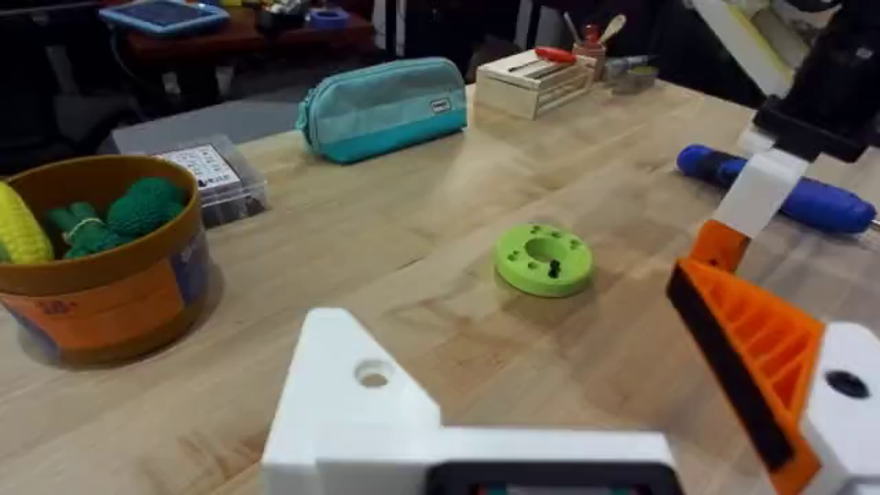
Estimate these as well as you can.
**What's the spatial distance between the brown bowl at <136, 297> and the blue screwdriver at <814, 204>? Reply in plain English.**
As the crow flies, the brown bowl at <136, 297> to the blue screwdriver at <814, 204> is 0.645 m.

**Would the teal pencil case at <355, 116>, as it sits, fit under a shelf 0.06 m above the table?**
No.

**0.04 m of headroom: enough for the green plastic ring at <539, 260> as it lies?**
Yes.

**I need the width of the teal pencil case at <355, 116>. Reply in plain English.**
The real-world width of the teal pencil case at <355, 116> is close to 0.102 m.

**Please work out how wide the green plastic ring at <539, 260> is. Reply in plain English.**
To fit around the green plastic ring at <539, 260>, the fingers should spread 0.086 m.

